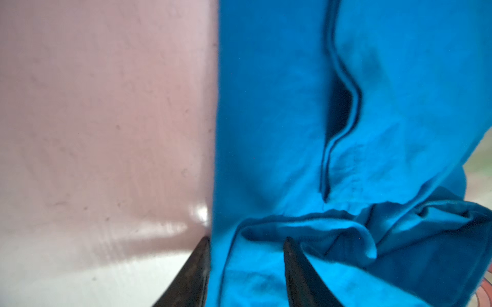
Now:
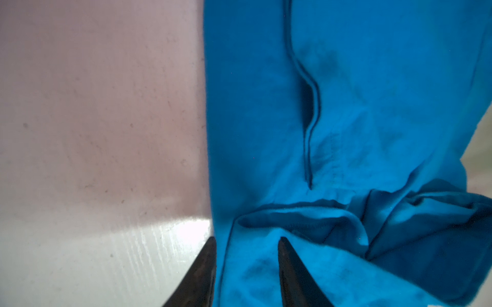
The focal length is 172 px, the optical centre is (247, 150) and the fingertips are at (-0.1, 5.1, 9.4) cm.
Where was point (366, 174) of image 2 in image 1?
[384, 188]
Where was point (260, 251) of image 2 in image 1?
[264, 266]
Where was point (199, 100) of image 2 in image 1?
[208, 97]
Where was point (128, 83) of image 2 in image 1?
[113, 70]
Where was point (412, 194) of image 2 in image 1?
[419, 204]
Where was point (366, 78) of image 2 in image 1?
[402, 83]
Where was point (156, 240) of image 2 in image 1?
[149, 259]
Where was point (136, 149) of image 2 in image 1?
[124, 157]
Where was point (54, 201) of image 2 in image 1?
[12, 223]
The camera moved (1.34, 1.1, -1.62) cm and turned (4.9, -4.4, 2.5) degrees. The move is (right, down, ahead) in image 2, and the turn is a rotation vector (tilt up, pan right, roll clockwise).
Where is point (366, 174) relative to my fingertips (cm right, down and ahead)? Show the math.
Same point in image 1: (384, 188)
Lens distortion: small
With the camera's turn undone = (384, 188) rotated by (-4.9, 4.4, -2.5) degrees = (413, 200)
Parallax in x = 413 - 366 = 47 px
Pixels from centre = 413 - 247 = 166 px
Depth = (focal length * move right - pixels from centre * move ahead) / parallax = (172 * 1.34 - 166 * (-1.62)) / 47 = (230.48 - (-268.92)) / 47 = 499.4 / 47 = 10.6 cm
Right of the camera = (x - centre x) * depth / focal length = (366 - 247) * 10.6 / 172 = 7.3 cm
Down from the camera = (y - centre y) * depth / focal length = (174 - 150) * 10.6 / 172 = 1.5 cm
From the fingertips = (right, down, depth) - fingertips = (7.3, 1.5, 10.6) - (-0.1, 5.1, 9.4) = (7.4, -3.6, 1.2) cm
Between the fingers? no
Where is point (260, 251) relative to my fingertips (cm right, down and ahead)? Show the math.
Same point in image 1: (264, 266)
Lens distortion: small
With the camera's turn undone = (264, 266) rotated by (-4.9, 4.4, -2.5) degrees = (285, 289)
Parallax in y = 289 - 251 = 38 px
Pixels from centre = 289 - 150 = 139 px
Depth = (focal length * move down - pixels from centre * move ahead) / parallax = (172 * 1.1 - 139 * (-1.62)) / 38 = (189.2 - (-225.18)) / 38 = 414.38 / 38 = 10.9 cm
Right of the camera ~ 0.8 cm
Down from the camera ~ 6.0 cm
From the fingertips = (right, down, depth) - fingertips = (0.8, 6.0, 10.9) - (-0.1, 5.1, 9.4) = (0.9, 0.9, 1.5) cm
Between the fingers? maybe
